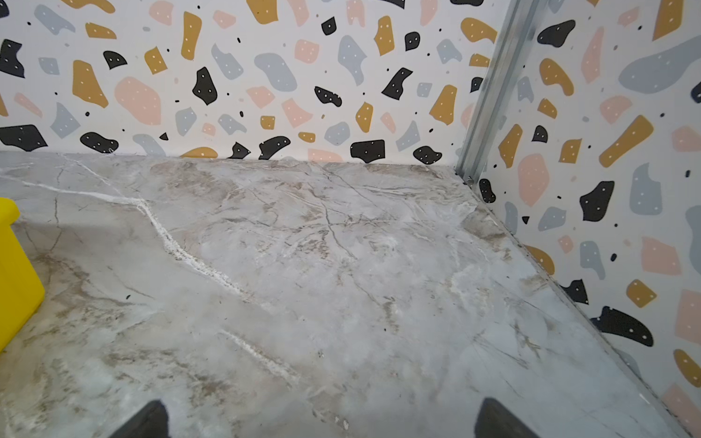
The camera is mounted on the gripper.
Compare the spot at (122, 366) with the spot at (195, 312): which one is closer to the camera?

the spot at (122, 366)

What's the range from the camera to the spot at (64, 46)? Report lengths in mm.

about 367 millimeters

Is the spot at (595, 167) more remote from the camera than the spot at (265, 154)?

no

